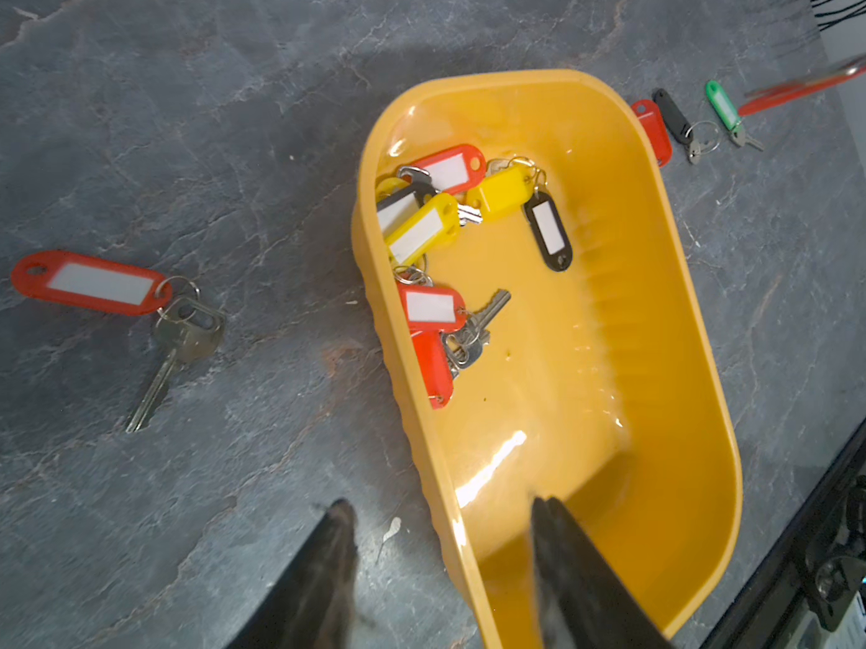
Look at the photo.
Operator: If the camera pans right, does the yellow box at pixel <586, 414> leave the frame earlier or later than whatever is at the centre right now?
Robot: later
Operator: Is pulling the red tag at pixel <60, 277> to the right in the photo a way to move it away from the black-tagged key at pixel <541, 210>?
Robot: no
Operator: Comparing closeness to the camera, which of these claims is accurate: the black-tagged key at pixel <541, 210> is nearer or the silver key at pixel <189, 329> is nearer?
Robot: the silver key is nearer
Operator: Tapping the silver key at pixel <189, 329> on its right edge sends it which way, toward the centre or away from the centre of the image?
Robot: away from the centre
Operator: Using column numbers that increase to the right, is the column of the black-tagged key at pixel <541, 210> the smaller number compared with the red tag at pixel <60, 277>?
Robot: no
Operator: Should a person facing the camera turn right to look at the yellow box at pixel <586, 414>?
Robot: no
